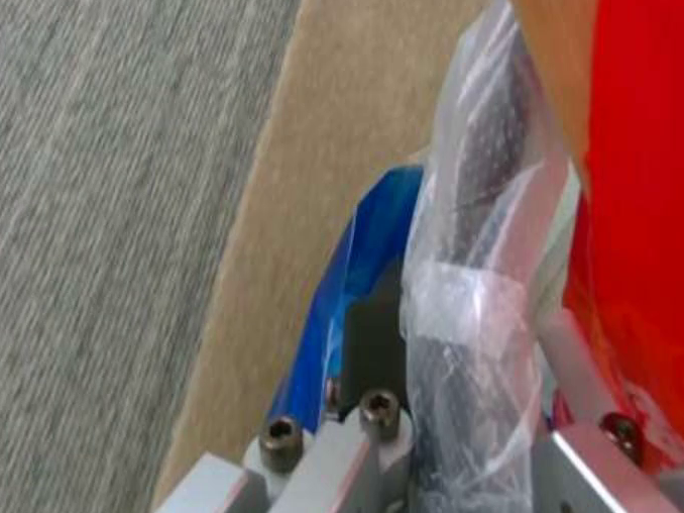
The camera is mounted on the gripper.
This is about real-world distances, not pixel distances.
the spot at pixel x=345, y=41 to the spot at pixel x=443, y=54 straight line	98 mm
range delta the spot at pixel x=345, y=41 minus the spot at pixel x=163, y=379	111 mm
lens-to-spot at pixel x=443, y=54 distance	492 mm
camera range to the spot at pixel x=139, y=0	456 mm
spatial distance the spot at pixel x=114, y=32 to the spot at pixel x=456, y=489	450 mm
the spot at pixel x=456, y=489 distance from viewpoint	93 mm
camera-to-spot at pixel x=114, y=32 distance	443 mm
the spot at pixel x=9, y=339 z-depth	354 mm
